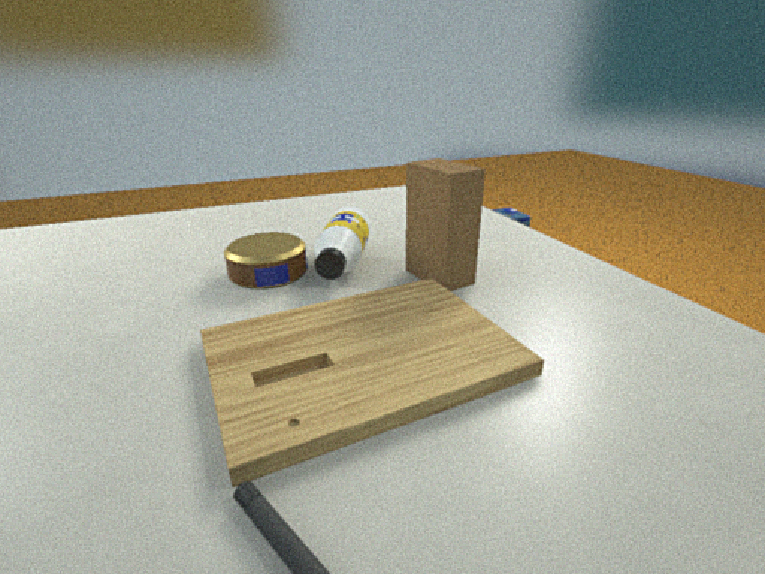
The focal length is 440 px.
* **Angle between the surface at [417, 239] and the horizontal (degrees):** 90 deg
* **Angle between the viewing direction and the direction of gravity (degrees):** 64 deg
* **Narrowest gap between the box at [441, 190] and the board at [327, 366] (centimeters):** 0.6 centimetres
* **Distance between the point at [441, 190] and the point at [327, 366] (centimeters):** 19.0 centimetres
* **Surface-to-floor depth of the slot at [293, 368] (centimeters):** 1.0 centimetres
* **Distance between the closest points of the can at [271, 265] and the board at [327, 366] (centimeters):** 7.3 centimetres
